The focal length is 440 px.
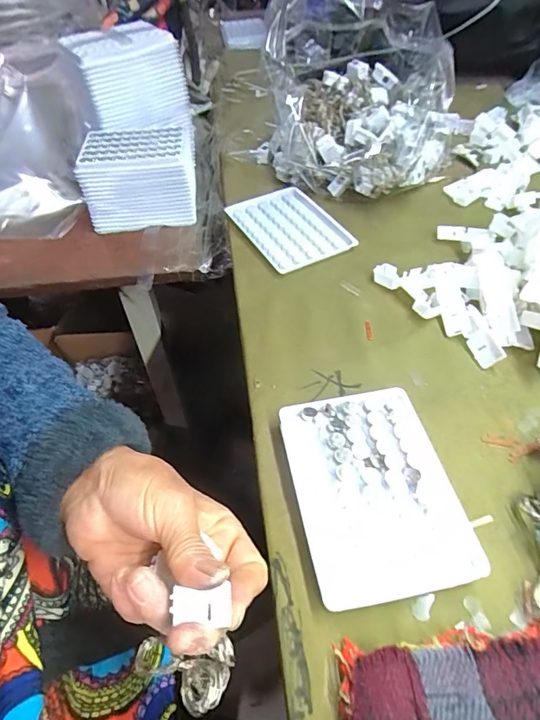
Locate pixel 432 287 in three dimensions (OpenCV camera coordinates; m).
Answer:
(0.149, -0.066, 0.404)

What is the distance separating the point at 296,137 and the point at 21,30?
2.025 feet

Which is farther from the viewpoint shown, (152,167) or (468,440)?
(152,167)

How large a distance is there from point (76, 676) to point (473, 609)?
0.239 m

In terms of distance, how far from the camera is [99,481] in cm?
24.9

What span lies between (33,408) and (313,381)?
0.197 meters

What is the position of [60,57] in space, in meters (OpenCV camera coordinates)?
(-0.334, -0.482, 0.702)

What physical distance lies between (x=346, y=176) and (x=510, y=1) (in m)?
0.454

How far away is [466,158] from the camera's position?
0.558 meters

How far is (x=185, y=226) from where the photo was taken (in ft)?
1.855

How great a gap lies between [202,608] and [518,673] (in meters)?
0.156

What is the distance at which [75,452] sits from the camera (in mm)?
247

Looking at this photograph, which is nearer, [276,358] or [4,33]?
[276,358]

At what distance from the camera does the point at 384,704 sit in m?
0.203

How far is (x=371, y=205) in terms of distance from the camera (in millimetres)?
492

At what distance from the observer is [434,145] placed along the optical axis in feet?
1.665

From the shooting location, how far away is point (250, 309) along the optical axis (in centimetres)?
40.1

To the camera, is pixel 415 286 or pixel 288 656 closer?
pixel 288 656

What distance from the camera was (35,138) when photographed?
0.671m

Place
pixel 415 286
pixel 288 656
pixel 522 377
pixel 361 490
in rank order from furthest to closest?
1. pixel 415 286
2. pixel 522 377
3. pixel 361 490
4. pixel 288 656

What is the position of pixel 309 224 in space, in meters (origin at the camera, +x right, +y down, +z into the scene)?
(0.042, -0.145, 0.472)

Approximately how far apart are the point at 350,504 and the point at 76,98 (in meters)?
0.675

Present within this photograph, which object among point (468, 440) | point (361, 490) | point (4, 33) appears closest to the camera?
point (361, 490)
